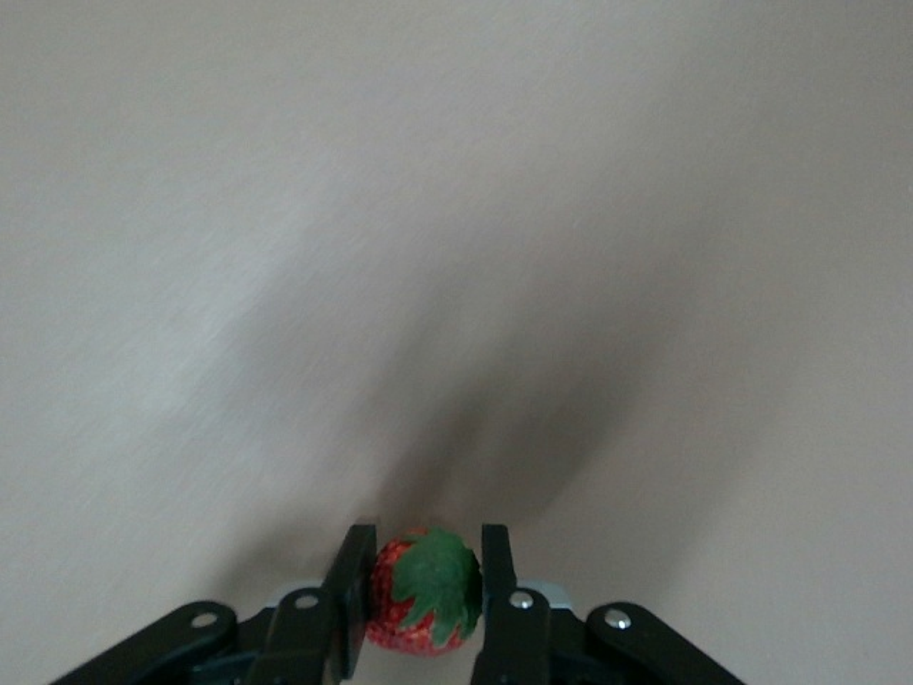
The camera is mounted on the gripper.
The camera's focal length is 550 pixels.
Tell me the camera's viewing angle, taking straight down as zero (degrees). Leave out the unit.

9

